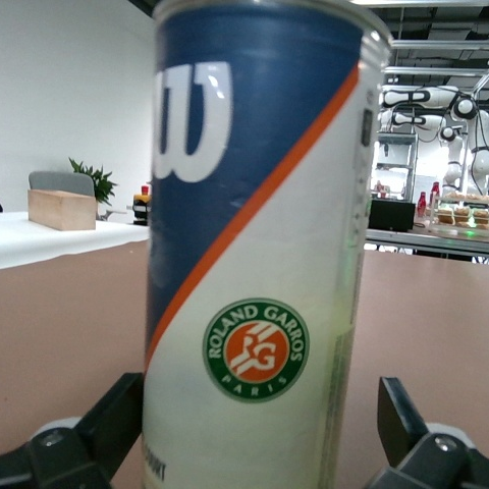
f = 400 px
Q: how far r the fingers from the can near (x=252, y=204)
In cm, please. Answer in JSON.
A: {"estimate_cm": 10}
